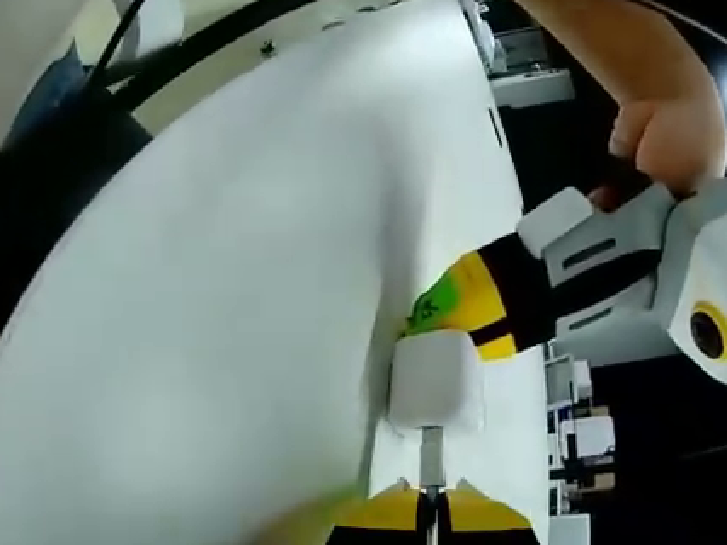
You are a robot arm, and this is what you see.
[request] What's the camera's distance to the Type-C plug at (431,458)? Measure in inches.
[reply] Approximately 4.3 in.
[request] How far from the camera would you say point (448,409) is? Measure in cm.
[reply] About 11.6 cm from the camera.
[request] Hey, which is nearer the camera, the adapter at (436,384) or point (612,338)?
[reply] The adapter at (436,384) is closer.
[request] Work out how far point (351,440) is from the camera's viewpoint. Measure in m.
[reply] About 0.122 m.
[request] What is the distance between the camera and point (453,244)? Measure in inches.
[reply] It's roughly 11.9 in from the lens.
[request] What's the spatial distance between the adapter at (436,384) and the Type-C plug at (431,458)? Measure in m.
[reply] Roughly 0.028 m in a straight line.
